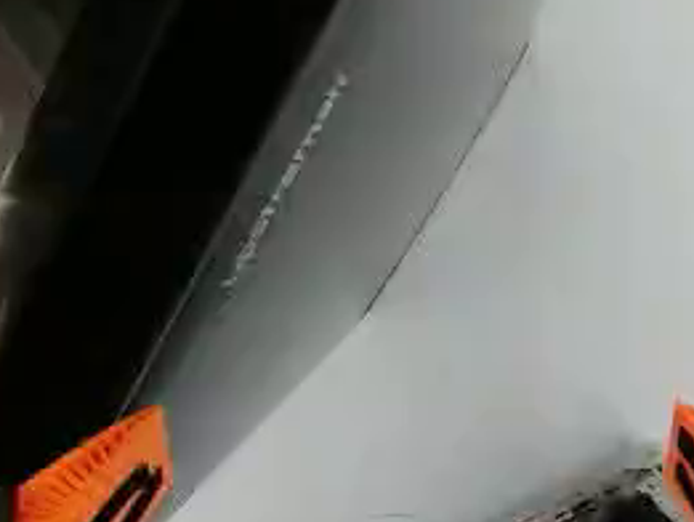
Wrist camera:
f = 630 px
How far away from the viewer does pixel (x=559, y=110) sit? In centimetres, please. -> I'd say 86 cm.
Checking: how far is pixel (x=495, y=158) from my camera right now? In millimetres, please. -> Roughly 879 mm.
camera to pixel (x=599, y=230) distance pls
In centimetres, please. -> About 86 cm.
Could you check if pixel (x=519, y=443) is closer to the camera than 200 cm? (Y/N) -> Y
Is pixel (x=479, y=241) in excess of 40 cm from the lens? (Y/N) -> Y
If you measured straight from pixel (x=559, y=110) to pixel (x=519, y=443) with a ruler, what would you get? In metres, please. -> 0.48 m
